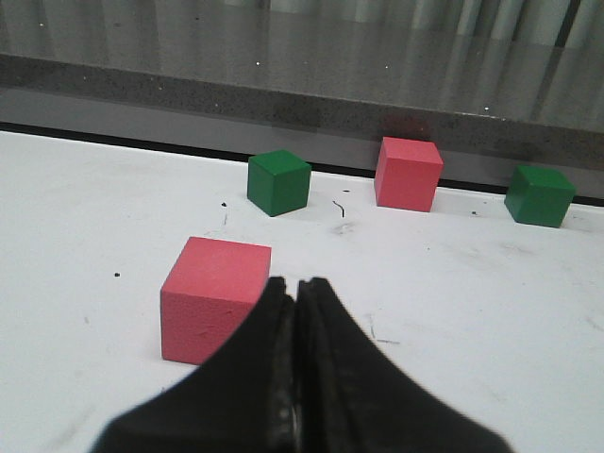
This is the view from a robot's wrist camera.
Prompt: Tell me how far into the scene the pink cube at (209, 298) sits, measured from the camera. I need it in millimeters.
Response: About 272 mm

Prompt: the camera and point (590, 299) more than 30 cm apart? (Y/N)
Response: Y

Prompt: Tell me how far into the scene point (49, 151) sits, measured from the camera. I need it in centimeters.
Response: About 55.0 cm

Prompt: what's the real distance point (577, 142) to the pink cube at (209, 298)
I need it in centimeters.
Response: About 47.1 cm

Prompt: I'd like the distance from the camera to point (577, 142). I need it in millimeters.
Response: About 535 mm

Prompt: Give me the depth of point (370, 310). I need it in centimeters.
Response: About 36.9 cm

